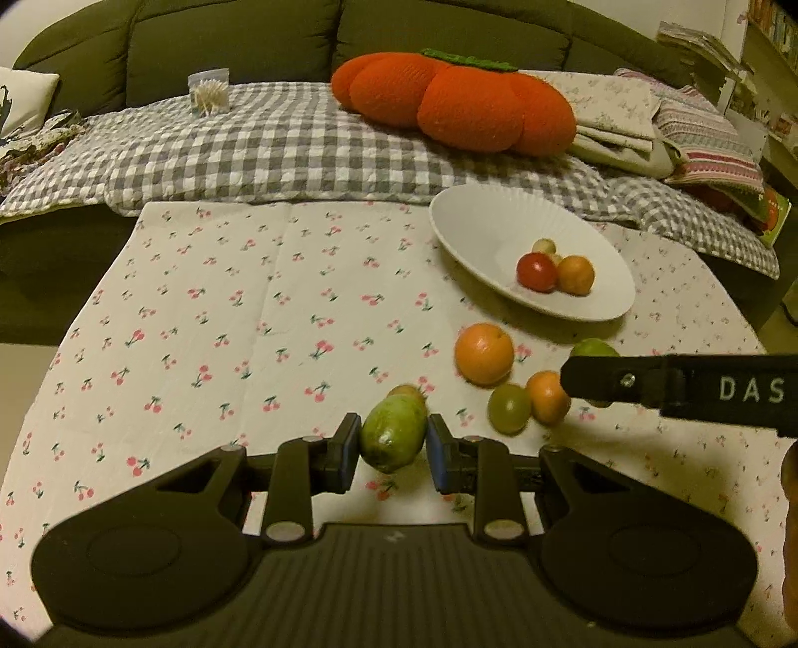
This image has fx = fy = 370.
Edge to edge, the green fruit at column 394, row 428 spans 1.0 inches.
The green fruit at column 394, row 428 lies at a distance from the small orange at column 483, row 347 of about 4.4 inches.
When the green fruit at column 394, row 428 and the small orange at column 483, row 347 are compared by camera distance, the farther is the small orange.
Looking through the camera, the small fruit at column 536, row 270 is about 11.8 inches away.
